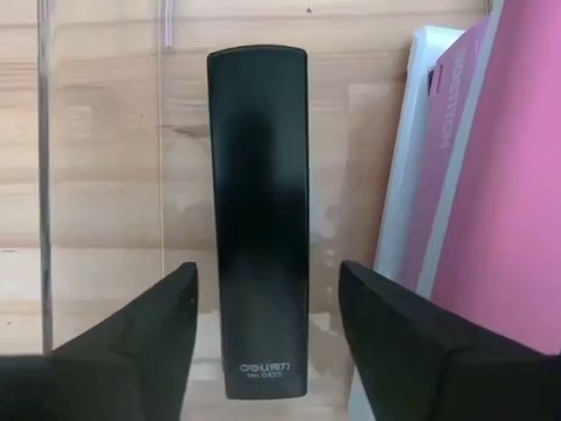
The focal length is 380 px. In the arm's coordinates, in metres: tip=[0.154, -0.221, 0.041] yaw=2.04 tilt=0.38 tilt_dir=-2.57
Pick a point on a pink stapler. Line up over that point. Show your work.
Pink stapler: at (519, 176)
Where the gripper would land: (271, 275)
Gap right in the image: about 0.061 m
Gap up in the image: about 0.027 m
Image right, in the arm's axes = (cos(yaw), sin(yaw)) = (cos(2.04), sin(2.04)) = (-0.452, 0.892)
Image up, in the arm's axes = (-sin(yaw), cos(yaw)) = (-0.892, -0.452)
Move = gap right * image right + gap up * image up = 0.061 * (-0.452, 0.892) + 0.027 * (-0.892, -0.452) = (-0.052, 0.042) m
Goal = tip + move = (0.154, -0.221) + (-0.052, 0.042) = (0.102, -0.179) m
Length of the move = sqrt((-0.052)^2 + 0.042^2) = 0.067 m
Lined up before the move (within 0.02 m)? 0.067 >= 0.02, so no
